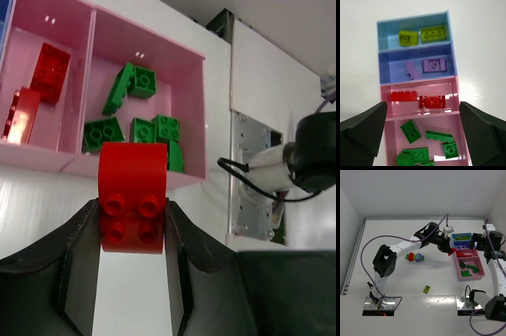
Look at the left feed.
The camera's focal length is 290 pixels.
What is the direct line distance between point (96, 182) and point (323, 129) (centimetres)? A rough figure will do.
About 27 centimetres.
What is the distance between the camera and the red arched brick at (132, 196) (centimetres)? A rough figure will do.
Approximately 13 centimetres.
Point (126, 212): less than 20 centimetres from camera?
yes
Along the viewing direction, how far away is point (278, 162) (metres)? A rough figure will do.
It's about 0.41 metres away.
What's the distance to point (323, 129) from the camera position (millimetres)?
Close to 347 millimetres.
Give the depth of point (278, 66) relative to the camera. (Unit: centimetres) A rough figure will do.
Somewhere near 60 centimetres.
